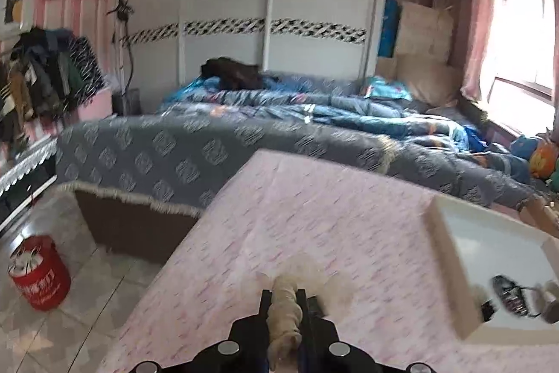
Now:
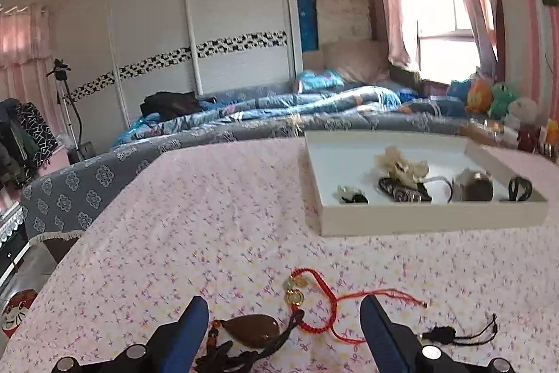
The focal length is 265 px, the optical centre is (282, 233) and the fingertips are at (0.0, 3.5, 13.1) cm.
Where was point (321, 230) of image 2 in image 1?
[464, 337]
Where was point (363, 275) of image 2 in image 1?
out of view
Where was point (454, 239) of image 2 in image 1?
[534, 353]
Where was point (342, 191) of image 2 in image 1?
[477, 292]
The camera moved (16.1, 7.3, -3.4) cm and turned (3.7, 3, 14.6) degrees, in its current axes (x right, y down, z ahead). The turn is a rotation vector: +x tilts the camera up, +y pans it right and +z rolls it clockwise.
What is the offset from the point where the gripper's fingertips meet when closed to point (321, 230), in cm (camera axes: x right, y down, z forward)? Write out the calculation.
Match in image 1: (464, 337)
Lens distortion: too large to triangulate
Depth ≈ 24.6 cm
Right of the camera = (x - centre x) × depth / focal length = (321 - 282) × 24.6 / 265 = 3.6 cm
Down from the camera = (y - centre y) × depth / focal length = (230 - 233) × 24.6 / 265 = -0.3 cm
Offset = (right, down, depth) - fingertips = (3.6, -0.3, 24.6) - (0.0, 3.5, 13.1) = (3.6, -3.8, 11.5) cm
Between the fingers? no
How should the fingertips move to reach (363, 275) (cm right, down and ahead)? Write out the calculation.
Match in image 1: out of view, so can't triangulate
Depth ≈ 20.6 cm
Right of the camera ≈ 6.6 cm
Down from the camera ≈ 3.4 cm
Offset = (right, down, depth) - fingertips = (6.6, 3.4, 20.6) - (0.0, 3.5, 13.1) = (6.6, -0.1, 7.5) cm
Between the fingers? no
